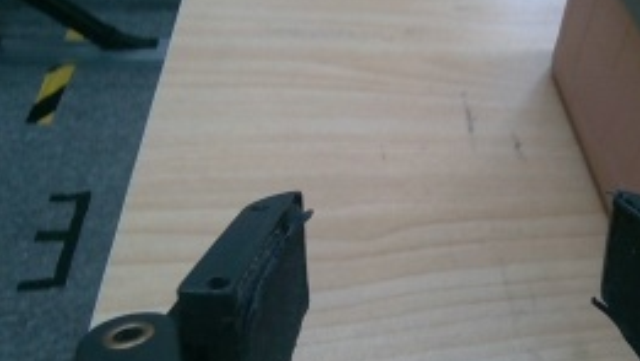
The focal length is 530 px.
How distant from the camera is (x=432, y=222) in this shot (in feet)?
0.70

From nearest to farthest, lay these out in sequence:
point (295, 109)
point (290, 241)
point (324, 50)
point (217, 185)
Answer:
point (290, 241) < point (217, 185) < point (295, 109) < point (324, 50)

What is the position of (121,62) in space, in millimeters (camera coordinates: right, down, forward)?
(-438, -263, 1282)

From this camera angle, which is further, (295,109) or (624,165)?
(295,109)

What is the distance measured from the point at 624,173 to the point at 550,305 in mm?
61

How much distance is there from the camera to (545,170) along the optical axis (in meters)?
0.23

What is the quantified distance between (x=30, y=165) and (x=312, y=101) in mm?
977

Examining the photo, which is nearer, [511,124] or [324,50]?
[511,124]

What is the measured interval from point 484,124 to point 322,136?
7.9 cm

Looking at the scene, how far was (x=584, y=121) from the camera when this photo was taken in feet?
0.76

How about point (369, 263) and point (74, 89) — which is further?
point (74, 89)

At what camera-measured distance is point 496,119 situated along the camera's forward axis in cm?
25.4

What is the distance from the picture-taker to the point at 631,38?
0.604 ft

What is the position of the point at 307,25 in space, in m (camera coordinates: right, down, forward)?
(-0.006, -0.087, 0.309)

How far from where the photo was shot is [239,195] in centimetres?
22.9

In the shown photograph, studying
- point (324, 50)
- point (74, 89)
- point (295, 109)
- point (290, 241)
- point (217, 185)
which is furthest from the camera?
point (74, 89)

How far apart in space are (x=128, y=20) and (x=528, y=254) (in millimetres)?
1344

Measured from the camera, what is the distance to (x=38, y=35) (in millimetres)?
1354

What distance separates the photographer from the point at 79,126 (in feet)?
3.77

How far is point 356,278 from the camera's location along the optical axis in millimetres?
198

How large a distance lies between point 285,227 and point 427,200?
14.1cm

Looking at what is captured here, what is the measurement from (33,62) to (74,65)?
0.292ft

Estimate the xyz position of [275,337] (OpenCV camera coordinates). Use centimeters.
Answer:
(-0.6, 2.4, 8.2)
